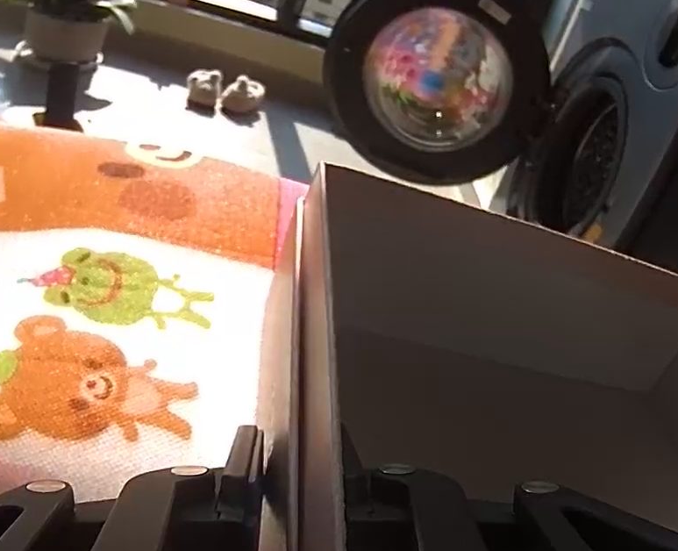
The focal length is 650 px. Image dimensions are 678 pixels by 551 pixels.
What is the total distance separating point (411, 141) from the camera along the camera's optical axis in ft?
4.796

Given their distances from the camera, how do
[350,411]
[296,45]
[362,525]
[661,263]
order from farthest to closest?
[296,45], [661,263], [350,411], [362,525]

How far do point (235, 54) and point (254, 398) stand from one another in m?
2.099

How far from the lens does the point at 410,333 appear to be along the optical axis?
25.3cm

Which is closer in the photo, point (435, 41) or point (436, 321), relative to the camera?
point (436, 321)

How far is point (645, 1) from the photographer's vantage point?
1.035 m

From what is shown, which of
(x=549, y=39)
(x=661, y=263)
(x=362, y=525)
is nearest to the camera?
(x=362, y=525)

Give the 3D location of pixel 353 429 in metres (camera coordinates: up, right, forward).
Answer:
(-0.049, 0.005, 0.208)

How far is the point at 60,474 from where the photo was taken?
0.165m

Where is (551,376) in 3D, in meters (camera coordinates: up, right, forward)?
(-0.043, 0.091, 0.268)

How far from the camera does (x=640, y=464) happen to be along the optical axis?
244 millimetres

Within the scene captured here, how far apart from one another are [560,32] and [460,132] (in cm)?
51.0

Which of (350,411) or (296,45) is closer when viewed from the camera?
(350,411)

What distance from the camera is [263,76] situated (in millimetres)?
2138

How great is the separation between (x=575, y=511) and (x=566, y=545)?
0.011 m

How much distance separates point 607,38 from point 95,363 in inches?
49.19

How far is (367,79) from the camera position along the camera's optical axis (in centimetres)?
141.8

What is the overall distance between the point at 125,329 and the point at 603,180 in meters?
1.080

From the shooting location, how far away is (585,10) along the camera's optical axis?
4.263 feet

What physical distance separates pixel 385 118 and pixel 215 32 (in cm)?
93.7

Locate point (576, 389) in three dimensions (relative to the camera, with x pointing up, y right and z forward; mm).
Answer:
(-48, 102, 266)

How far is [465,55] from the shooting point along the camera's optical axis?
141.1cm

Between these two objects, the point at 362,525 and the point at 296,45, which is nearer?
the point at 362,525
